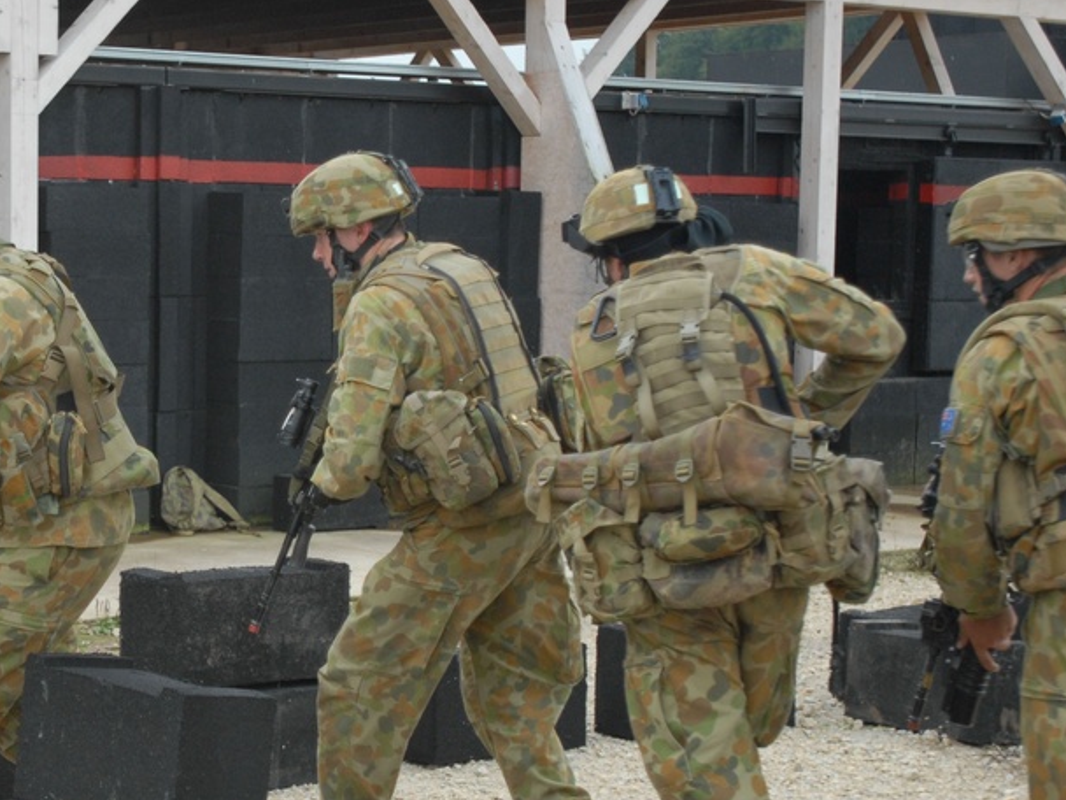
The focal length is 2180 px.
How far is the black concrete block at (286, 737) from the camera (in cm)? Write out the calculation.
Endpoints: (287, 685), (298, 786)
Physical size ≈ 33.2 cm
Apparent size = √((298 - 287)² + (786 - 685)²) = 102 px
Depth = focal length · physical size / apparent size = 2180 · 33.2 / 102 = 709.6 cm
